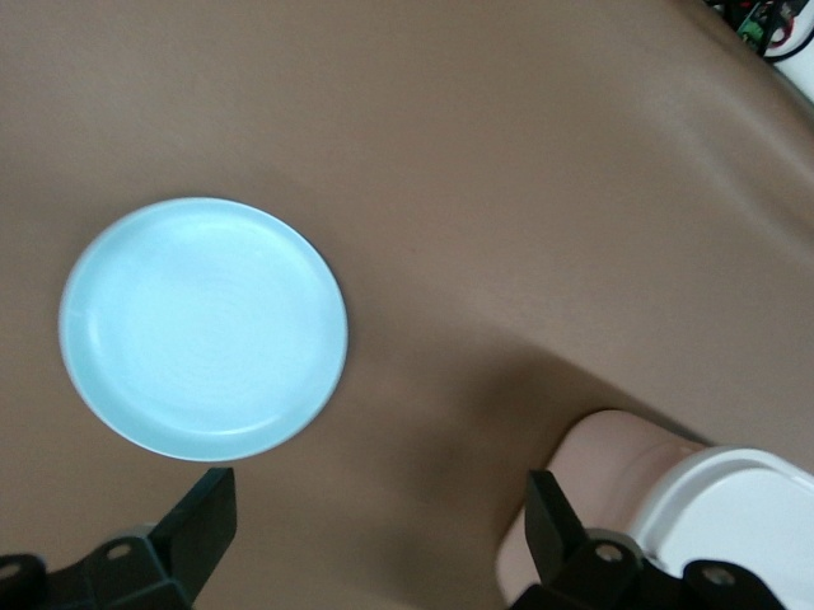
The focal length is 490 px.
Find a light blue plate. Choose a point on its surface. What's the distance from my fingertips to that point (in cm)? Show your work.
Where the fingertips would meet: pixel (380, 496), depth: about 16.4 cm
Light blue plate: pixel (205, 320), depth: about 35.1 cm
Forward = object depth - fingertip depth = 35.1 - 16.4 = 18.7 cm
Right of the fingertips: about -13.6 cm
Down from the fingertips: about -5.5 cm
Distance = sqrt(forward^2 + right^2 + down^2) = sqrt(18.7^2 + (-13.6)^2 + (-5.5)^2) = 23.8 cm
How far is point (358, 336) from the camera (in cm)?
38.2
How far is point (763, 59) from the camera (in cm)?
42.4
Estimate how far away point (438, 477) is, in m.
0.42
